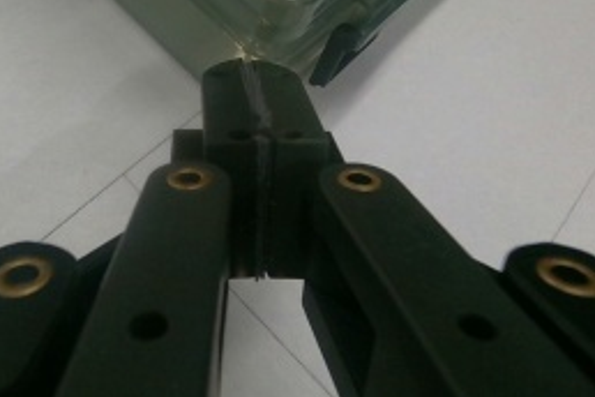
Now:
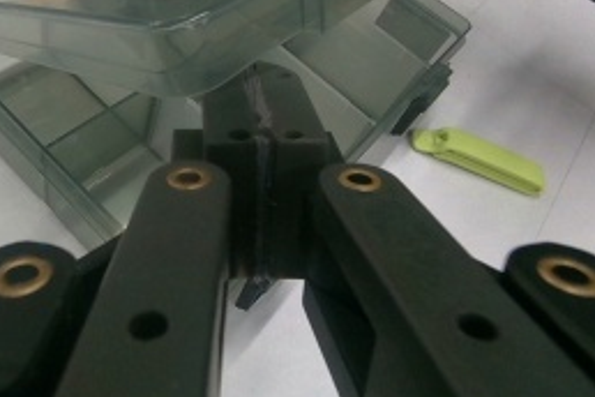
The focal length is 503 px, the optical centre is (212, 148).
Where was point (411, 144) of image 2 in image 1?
out of view
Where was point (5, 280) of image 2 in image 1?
on the gripper
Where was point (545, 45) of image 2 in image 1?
out of view
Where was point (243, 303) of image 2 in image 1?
[319, 78]
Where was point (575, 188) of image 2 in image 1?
out of view
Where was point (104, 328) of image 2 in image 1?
on the gripper
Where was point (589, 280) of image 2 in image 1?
on the gripper
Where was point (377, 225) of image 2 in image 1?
on the gripper
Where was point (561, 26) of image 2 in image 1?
out of view
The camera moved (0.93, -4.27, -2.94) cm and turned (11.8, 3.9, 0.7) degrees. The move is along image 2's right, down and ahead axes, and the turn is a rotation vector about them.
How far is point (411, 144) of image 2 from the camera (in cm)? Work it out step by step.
Same point in image 1: out of view, so can't triangulate
Depth ≈ 24.1 cm
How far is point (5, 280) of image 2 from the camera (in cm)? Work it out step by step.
Same point in image 1: it moves with the camera, so can't triangulate
Depth ≈ 6.3 cm
